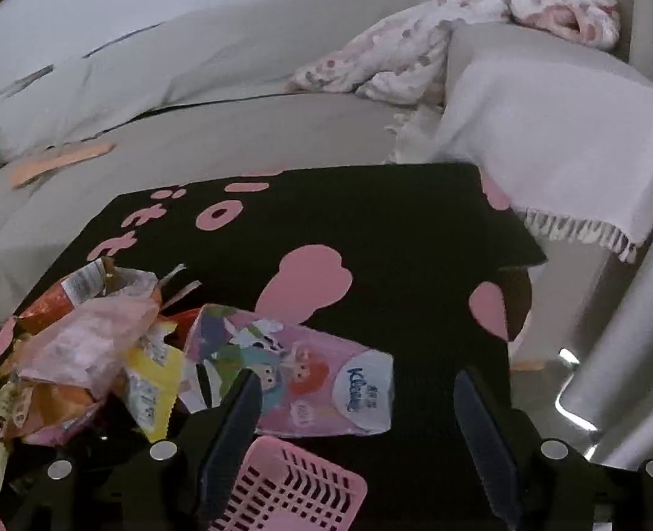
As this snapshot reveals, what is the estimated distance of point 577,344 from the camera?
0.619 meters

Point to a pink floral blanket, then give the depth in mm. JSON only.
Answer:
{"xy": [419, 35], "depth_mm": 609}

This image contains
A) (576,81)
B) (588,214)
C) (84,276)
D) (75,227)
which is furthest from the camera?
(75,227)

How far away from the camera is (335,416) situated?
0.189m

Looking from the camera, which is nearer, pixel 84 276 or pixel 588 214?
pixel 84 276

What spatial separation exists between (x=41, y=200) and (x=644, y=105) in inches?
46.48

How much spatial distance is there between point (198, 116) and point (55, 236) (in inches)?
18.19

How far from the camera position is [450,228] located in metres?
0.312

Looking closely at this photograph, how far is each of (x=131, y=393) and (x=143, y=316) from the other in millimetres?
47

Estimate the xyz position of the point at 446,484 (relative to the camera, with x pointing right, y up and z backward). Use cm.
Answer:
(5.8, -10.8, -15.9)

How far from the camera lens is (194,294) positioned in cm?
31.1

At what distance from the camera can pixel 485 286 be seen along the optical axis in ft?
0.829

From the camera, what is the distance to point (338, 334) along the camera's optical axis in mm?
249

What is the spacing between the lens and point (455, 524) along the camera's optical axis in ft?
0.462

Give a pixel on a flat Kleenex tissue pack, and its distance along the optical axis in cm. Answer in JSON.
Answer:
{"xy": [296, 371], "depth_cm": 20.0}

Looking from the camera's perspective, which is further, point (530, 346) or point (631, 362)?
point (530, 346)

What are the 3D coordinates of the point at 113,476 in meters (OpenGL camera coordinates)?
(-0.050, -0.047, -0.067)

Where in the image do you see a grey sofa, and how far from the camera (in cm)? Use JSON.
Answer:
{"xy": [210, 137], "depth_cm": 73.4}

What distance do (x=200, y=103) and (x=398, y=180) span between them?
81.2cm

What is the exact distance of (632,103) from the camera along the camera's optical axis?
0.312 meters
